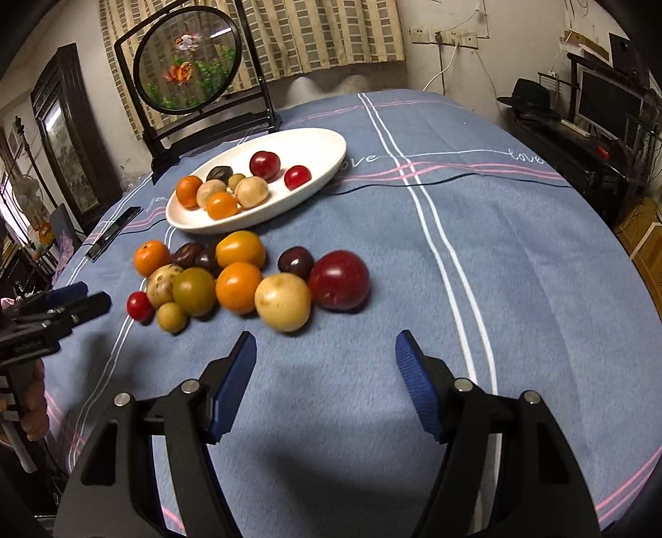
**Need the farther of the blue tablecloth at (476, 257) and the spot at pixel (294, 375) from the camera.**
blue tablecloth at (476, 257)

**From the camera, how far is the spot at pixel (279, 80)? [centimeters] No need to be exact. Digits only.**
92

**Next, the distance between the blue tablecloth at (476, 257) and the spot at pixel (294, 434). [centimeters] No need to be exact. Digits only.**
17

